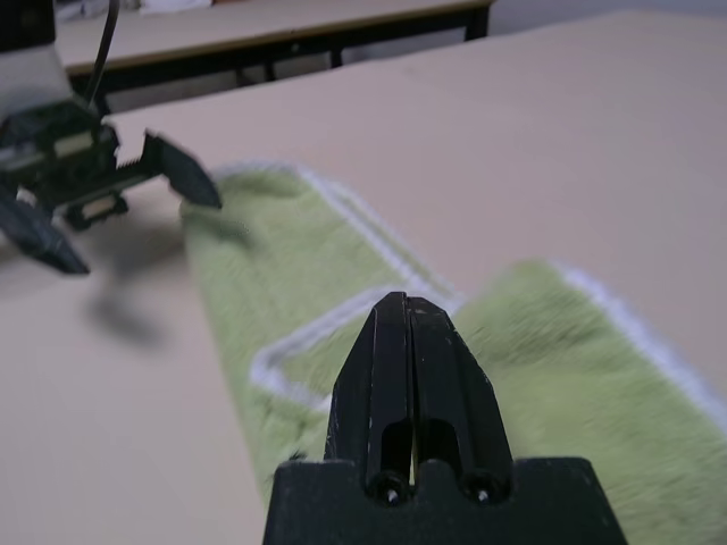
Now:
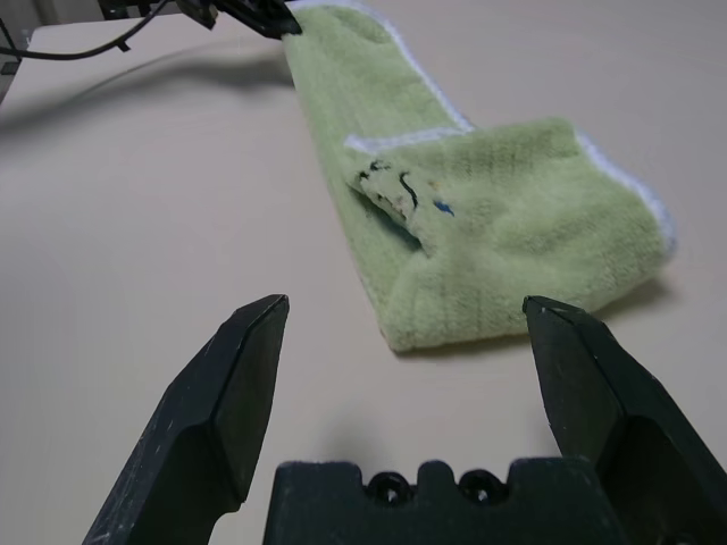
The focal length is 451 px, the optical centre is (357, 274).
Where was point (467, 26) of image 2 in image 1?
[403, 107]
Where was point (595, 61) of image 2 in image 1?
[542, 137]
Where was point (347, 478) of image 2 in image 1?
on the gripper
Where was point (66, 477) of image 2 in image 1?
out of view
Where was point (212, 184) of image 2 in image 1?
[95, 383]
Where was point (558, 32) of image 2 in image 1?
[498, 104]
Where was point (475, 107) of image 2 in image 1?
[417, 217]
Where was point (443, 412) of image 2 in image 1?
out of view
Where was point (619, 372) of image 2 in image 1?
on the gripper
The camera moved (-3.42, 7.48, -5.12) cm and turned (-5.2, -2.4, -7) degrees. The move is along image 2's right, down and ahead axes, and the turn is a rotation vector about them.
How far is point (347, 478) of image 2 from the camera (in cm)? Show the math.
In image 1: it moves with the camera, so can't triangulate
Estimated depth ≈ 6.3 cm
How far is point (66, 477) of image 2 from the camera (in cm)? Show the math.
In image 1: out of view, so can't triangulate
Estimated depth ≈ 15.0 cm
